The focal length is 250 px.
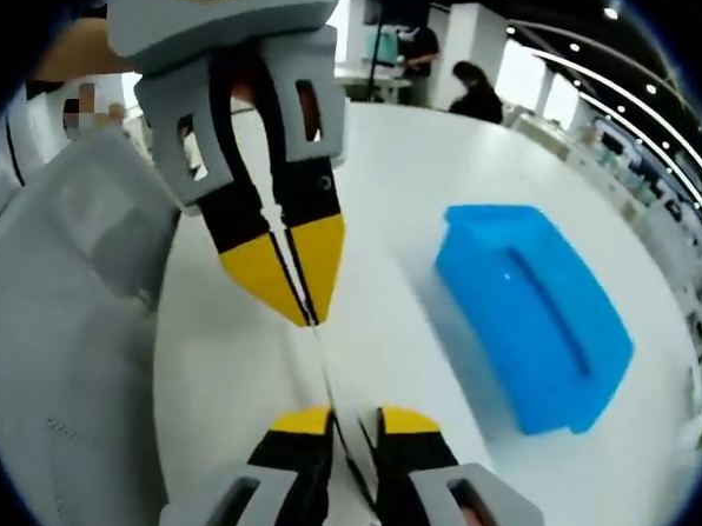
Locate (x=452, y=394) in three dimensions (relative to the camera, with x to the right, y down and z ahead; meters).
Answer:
(0.062, 0.079, 0.128)

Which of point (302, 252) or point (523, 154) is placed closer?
point (302, 252)

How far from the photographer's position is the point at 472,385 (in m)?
0.132

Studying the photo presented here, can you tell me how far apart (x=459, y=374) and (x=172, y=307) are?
210 mm

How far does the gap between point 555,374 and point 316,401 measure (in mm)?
180

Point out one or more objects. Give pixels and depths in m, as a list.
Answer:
- tweezers (323, 361): 0.139 m

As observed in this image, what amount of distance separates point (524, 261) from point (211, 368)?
0.279m

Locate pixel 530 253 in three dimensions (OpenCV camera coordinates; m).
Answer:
(0.176, -0.013, 0.200)

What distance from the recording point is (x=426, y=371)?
139 millimetres

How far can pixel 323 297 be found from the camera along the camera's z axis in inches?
4.11

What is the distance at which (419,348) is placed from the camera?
0.149 meters

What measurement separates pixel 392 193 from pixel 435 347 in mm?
181

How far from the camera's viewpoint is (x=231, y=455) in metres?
0.094

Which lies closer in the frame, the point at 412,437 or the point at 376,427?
the point at 412,437

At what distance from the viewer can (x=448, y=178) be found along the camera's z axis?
31.9cm

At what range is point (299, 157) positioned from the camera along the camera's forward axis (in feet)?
0.274

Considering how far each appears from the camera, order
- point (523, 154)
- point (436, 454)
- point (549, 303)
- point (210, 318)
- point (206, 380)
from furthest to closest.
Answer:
1. point (523, 154)
2. point (549, 303)
3. point (210, 318)
4. point (206, 380)
5. point (436, 454)

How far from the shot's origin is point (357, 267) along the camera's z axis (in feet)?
0.630
